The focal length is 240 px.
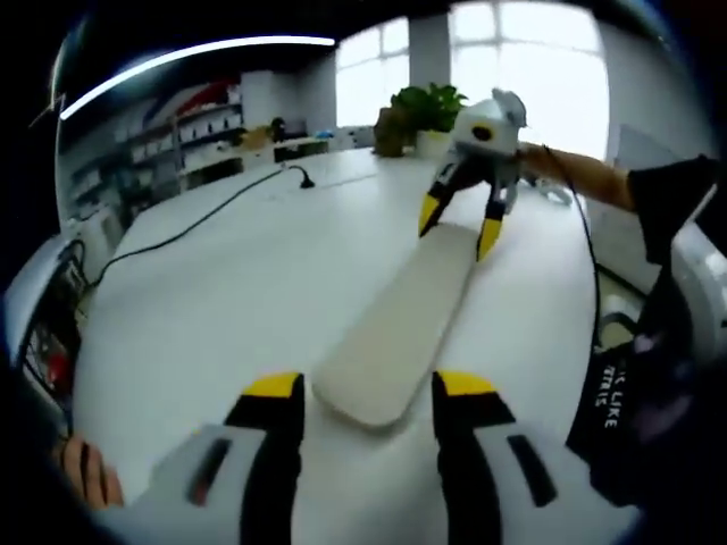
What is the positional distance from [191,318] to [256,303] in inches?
2.96

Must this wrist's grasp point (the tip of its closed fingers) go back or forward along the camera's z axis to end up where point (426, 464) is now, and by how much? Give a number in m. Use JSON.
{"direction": "back", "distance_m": 0.029}

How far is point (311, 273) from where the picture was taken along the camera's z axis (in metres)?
0.25

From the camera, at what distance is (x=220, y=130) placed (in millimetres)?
3265

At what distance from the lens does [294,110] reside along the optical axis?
13.043ft

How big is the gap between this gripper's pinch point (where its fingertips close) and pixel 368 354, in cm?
1.4

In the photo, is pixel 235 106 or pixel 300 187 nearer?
pixel 300 187

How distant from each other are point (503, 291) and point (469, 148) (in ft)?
0.57

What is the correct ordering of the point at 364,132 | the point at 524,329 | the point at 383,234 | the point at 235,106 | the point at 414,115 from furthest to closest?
the point at 235,106, the point at 364,132, the point at 414,115, the point at 383,234, the point at 524,329

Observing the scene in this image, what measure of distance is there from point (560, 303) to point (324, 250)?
28.4 cm

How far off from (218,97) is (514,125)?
5129 millimetres

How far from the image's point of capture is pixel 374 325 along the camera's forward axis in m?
0.15

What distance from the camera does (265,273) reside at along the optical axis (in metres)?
0.25

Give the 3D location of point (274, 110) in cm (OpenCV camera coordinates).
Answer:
(-193.4, -319.5, 371.8)

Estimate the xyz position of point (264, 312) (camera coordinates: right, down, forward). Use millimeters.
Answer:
(-96, 39, 197)

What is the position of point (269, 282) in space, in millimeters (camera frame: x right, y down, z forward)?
(-106, 13, 234)

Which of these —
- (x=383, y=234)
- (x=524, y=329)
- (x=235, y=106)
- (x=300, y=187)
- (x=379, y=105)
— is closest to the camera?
(x=524, y=329)

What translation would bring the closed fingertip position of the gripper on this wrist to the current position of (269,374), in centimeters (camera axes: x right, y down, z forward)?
(-6.8, 2.3, 2.1)

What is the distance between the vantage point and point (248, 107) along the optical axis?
11.110 ft

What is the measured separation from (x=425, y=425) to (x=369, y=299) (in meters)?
0.12

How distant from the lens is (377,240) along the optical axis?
1.007 feet

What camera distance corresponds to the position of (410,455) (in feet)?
0.33

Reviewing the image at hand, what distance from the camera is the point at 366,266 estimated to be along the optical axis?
0.26 m

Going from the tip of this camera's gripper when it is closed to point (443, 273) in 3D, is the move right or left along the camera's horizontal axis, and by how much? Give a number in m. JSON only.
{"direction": "right", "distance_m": 0.067}

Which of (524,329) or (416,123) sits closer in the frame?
(524,329)

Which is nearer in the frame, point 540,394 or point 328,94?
point 540,394

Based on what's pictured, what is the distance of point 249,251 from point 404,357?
25.1 cm
